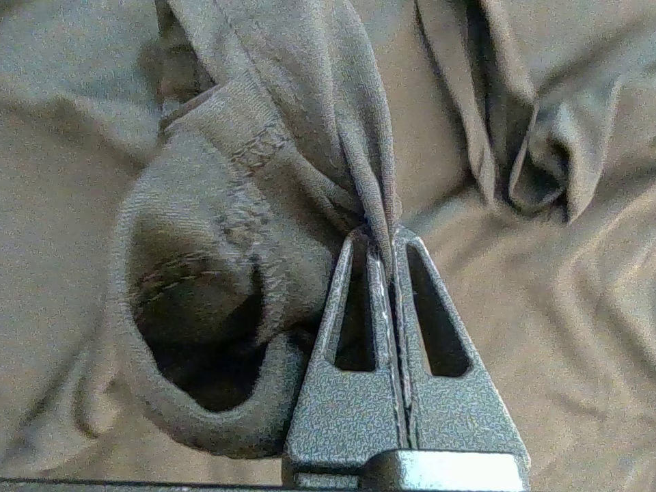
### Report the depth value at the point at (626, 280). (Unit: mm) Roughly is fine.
272 millimetres.

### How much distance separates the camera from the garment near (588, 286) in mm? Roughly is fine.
262 millimetres.

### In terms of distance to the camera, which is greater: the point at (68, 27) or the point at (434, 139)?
The point at (434, 139).

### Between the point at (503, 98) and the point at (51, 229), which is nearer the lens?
The point at (51, 229).

